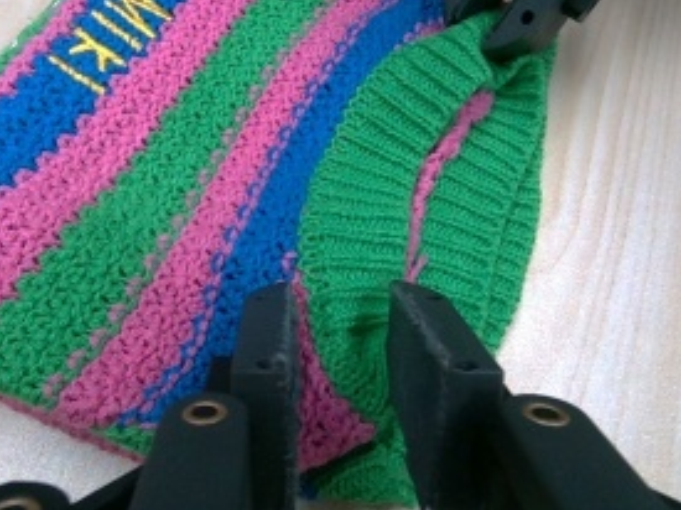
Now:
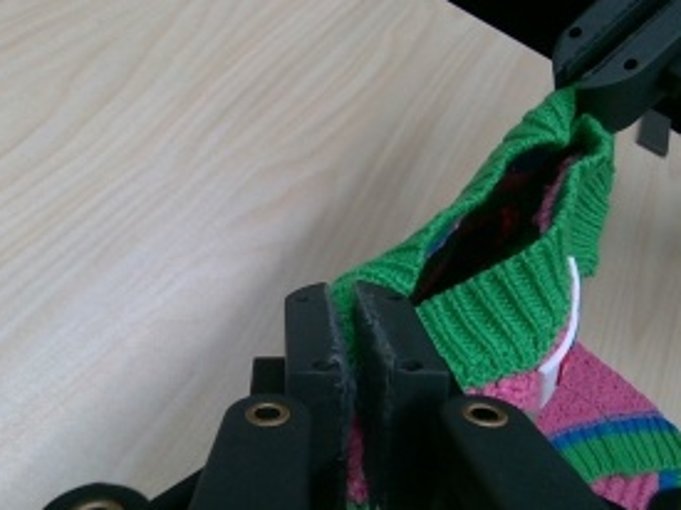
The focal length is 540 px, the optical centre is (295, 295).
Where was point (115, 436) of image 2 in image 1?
out of view
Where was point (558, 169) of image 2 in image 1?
moved
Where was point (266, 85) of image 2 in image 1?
out of view
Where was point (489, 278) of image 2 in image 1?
moved
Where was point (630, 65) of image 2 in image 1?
moved
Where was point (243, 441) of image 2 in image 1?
on the gripper
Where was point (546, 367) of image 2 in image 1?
moved
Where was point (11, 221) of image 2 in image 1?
out of view
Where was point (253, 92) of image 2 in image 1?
out of view
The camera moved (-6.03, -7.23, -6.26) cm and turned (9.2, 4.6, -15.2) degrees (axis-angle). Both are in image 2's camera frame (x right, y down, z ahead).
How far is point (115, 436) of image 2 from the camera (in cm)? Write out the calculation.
Match in image 1: out of view, so can't triangulate
Depth ≈ 18.2 cm
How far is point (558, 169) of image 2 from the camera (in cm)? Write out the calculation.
Match in image 1: it moved, so can't triangulate
Depth ≈ 13.6 cm
